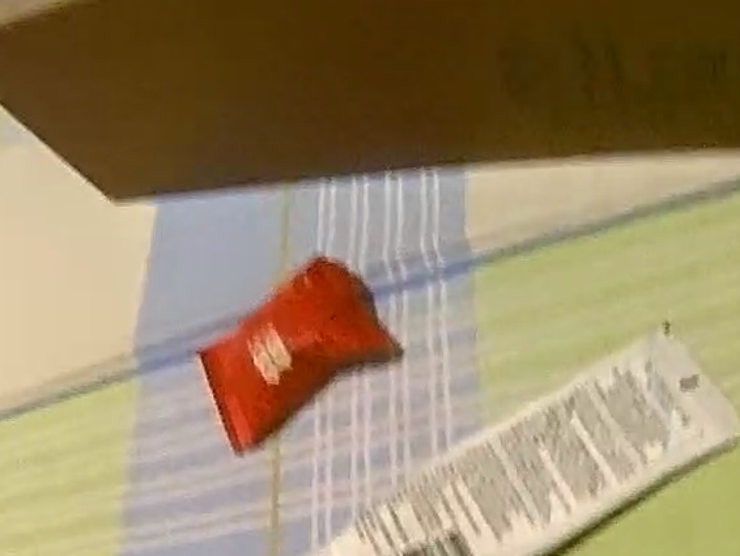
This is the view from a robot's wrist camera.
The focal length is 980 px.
Q: Is the red snack packet down or up from the brown cardboard box at (509, 63), going by the image?
A: Down
Q: Which side of the image would the red snack packet move toward on its way to the white tube, the left or the right?
A: Right
Q: Can you tell me if the red snack packet is right or left of the brown cardboard box at (509, 63) in this shot?
A: Left
